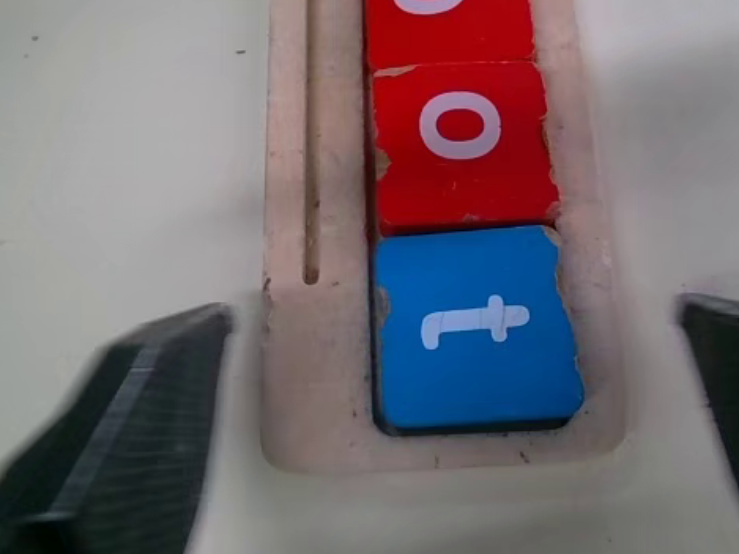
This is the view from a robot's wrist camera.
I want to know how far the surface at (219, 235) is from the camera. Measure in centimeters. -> Around 11.5 cm.
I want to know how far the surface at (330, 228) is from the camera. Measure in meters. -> 0.111 m, roughly.
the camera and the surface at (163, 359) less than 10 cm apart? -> Yes
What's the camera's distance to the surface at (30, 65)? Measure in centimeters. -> Looks like 13.3 cm.
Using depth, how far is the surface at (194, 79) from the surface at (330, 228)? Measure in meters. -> Looks like 0.044 m.
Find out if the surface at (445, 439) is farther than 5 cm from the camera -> Yes
